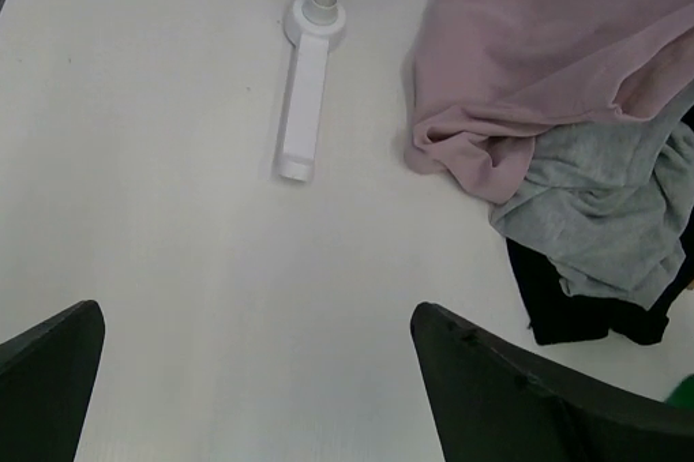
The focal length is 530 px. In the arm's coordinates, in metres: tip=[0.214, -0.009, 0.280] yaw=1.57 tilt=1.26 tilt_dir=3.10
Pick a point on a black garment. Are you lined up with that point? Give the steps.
Black garment: pixel (562, 319)
Going straight down, the gripper lands at: (219, 412)
Offset right in the picture ~ 0.291 m
Offset up in the picture ~ 0.081 m
Picture right, in the arm's axes = (cos(yaw), sin(yaw)) = (cos(1.57), sin(1.57)) = (0.001, 1.000)
Picture up, in the arm's axes = (-sin(yaw), cos(yaw)) = (-1.000, 0.001)
Move = offset right * picture right + offset up * picture up = 0.291 * (0.001, 1.000) + 0.081 * (-1.000, 0.001) = (-0.081, 0.291) m
Target = tip + move = (0.214, -0.009) + (-0.081, 0.291) = (0.133, 0.282) m
Length of the move = sqrt((-0.081)**2 + 0.291**2) = 0.302 m
Lined up (within 0.02 m)? 0.302 >= 0.02, so no
